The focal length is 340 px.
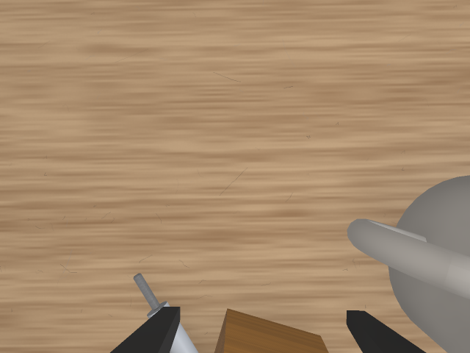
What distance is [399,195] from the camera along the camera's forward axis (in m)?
0.159

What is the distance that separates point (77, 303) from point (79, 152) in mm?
71

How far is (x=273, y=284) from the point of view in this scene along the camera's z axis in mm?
161

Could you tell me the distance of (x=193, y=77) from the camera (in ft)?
0.522

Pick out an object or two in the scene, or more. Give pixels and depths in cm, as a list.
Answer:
- plug (181,336): 15.4 cm

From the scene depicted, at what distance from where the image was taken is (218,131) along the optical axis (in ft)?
0.524

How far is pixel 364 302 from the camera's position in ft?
0.527

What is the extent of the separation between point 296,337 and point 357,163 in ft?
0.273

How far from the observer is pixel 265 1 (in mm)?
158

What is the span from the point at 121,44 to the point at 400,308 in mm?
180

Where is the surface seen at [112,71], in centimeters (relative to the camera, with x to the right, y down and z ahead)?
(-5.7, -4.9, 16.0)

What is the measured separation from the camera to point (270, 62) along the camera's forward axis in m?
0.159

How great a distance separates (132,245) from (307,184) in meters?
0.087

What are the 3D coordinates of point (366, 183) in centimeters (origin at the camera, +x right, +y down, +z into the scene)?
(6.2, 0.3, 15.9)

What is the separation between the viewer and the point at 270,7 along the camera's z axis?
15.8cm
